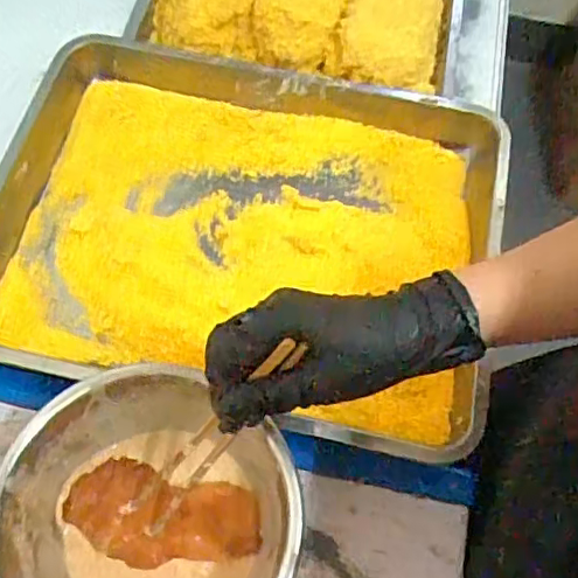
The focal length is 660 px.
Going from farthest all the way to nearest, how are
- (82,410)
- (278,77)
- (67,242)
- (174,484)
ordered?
(278,77) → (67,242) → (174,484) → (82,410)

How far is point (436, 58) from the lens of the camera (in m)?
0.705

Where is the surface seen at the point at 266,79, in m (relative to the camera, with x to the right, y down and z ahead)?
(-0.023, -0.213, 0.667)

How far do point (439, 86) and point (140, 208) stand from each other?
1.162ft

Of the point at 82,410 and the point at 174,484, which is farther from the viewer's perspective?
the point at 174,484

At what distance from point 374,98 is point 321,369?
381 millimetres

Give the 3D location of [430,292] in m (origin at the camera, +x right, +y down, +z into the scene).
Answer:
(0.079, 0.002, 0.372)

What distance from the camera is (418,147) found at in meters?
0.665

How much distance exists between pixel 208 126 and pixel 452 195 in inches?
10.00

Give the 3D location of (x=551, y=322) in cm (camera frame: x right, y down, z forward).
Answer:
(15.1, 1.9, 38.3)

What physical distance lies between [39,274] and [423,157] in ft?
1.268

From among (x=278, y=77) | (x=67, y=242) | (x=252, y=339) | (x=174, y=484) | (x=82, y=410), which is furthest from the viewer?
(x=278, y=77)

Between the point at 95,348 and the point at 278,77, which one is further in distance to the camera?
the point at 278,77

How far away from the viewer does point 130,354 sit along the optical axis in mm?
562

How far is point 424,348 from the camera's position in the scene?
0.363 m

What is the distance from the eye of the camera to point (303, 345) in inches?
14.02

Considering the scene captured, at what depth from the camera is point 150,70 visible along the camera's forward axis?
67.6 cm

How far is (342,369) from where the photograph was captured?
364mm

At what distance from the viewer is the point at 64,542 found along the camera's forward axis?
0.485m

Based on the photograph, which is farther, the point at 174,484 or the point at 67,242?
the point at 67,242

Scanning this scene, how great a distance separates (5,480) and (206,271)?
0.246 meters

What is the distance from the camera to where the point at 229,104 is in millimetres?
675

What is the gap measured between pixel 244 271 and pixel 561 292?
0.289 meters
